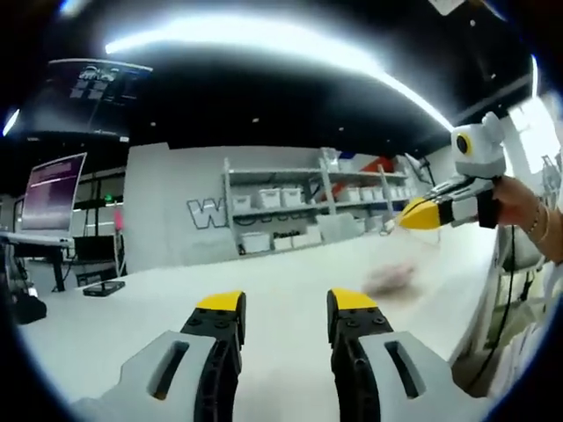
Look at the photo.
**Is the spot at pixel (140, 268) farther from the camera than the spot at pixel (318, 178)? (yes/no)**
no

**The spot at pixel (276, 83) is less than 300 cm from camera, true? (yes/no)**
yes

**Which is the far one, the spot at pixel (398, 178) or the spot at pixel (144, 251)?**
spot at pixel (398, 178)

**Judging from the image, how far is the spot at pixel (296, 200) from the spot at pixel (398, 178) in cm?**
334

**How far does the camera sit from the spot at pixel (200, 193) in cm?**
282

